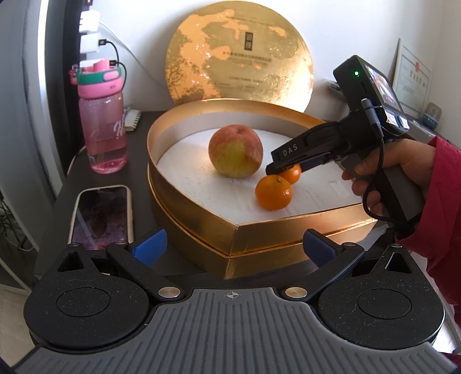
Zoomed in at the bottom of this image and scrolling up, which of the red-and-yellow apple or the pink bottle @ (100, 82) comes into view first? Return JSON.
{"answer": "the red-and-yellow apple"}

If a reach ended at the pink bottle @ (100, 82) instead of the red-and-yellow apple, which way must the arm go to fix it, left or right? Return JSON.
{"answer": "right"}

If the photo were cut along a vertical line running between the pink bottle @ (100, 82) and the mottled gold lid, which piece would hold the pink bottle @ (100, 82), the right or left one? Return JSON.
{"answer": "left"}

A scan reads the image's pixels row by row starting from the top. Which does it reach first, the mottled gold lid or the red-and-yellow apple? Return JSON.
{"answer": "the mottled gold lid"}

